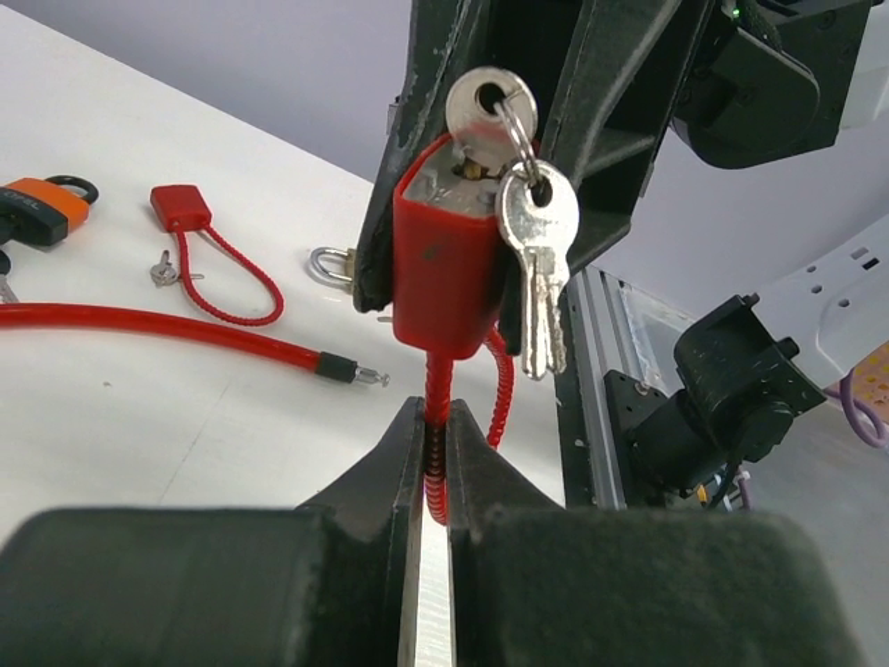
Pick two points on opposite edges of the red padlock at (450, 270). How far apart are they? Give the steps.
Actual size ≈ 3.8 cm
Edge pixels: (450, 136), (450, 357)
Size in pixels = 357 - 136 = 221 px
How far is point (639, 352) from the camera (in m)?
0.58
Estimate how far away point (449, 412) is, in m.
0.12
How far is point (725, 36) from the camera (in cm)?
18.9
